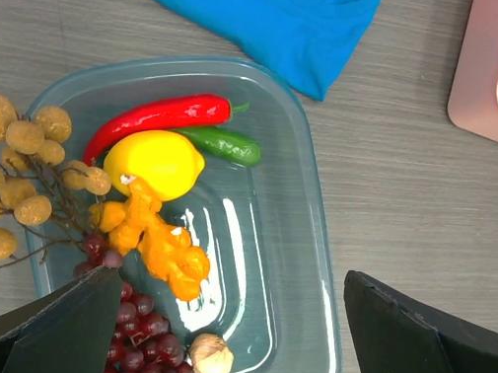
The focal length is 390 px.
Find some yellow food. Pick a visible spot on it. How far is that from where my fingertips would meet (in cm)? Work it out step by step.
Where the fingertips would meet: pixel (230, 276), depth ≈ 14.9 cm
Yellow food: pixel (161, 157), depth ≈ 33.6 cm
Ahead = object depth - fingertip depth = 33.6 - 14.9 = 18.7 cm
Right of the fingertips ≈ -6.5 cm
Down from the fingertips ≈ -8.0 cm
Total distance = √(ahead² + right² + down²) = √(18.7² + (-6.5)² + (-8.0)²) = 21.4 cm
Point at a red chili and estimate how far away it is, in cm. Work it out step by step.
Location: (204, 109)
Edge pixels: (88, 144), (227, 99)
Span in the image = √((227 - 88)² + (144 - 99)²) = 146 px
Physical span ≈ 13.6 cm
Distance from the camera = focal length · physical span / span in the image = 390 · 13.6 / 146 = 36.3 cm
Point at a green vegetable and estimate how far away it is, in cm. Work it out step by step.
Location: (231, 145)
Edge pixels: (182, 128), (260, 156)
Span in the image = √((260 - 182)² + (156 - 128)²) = 83 px
Physical span ≈ 8.3 cm
Distance from the camera = focal length · physical span / span in the image = 390 · 8.3 / 83 = 39.0 cm
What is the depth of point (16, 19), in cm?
36.5
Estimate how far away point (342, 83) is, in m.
0.441
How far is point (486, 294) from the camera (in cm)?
49.9
